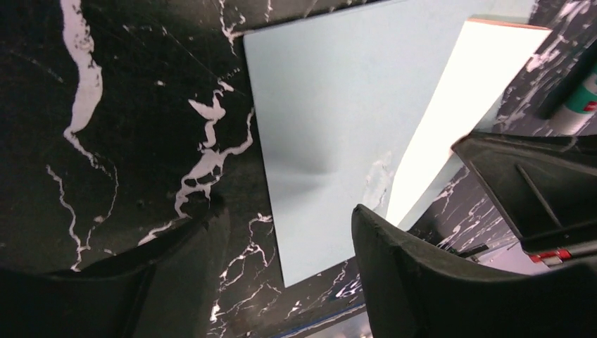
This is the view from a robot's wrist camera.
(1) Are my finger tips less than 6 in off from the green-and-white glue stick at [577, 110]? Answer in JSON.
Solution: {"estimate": false}
